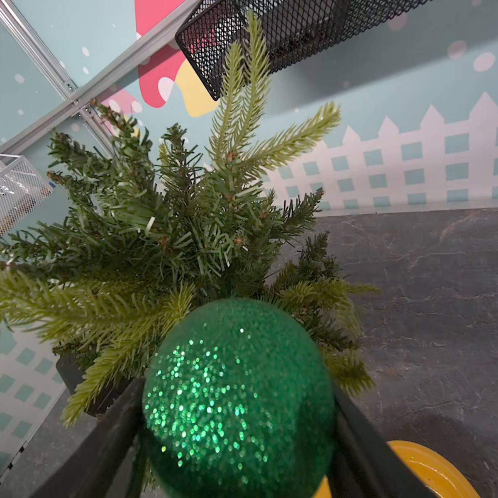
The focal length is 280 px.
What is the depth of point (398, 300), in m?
0.41
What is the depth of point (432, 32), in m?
0.37
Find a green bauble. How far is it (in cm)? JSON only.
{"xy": [238, 395], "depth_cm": 7.1}
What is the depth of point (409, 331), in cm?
38.0
